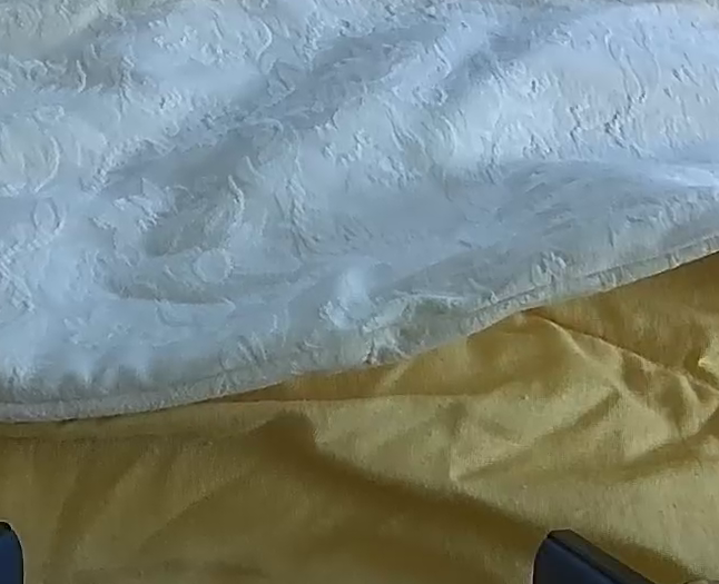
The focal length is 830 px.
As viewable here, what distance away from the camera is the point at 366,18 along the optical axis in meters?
0.272

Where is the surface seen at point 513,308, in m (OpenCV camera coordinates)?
(0.031, 0.003, 0.164)

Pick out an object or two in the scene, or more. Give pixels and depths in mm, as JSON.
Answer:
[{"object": "yellow bedspread", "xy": [410, 483], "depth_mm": 158}]

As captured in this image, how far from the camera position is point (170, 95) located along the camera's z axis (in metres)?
0.239

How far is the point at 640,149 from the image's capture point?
24.0 cm

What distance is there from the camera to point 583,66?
0.246 metres

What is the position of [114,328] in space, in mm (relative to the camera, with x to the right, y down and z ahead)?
(-54, 8, 176)

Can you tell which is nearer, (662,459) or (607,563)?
(607,563)

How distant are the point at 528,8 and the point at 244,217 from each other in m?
0.141

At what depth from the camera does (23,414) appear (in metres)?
0.157

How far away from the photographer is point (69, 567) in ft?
0.492

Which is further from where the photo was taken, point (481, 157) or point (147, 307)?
point (481, 157)

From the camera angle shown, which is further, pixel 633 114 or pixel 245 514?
pixel 633 114

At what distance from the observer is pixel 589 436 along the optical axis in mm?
171

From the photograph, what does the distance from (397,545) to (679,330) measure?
8.8 cm

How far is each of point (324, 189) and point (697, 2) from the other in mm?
185

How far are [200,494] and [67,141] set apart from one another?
4.56 inches

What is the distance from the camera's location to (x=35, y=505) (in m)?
0.157
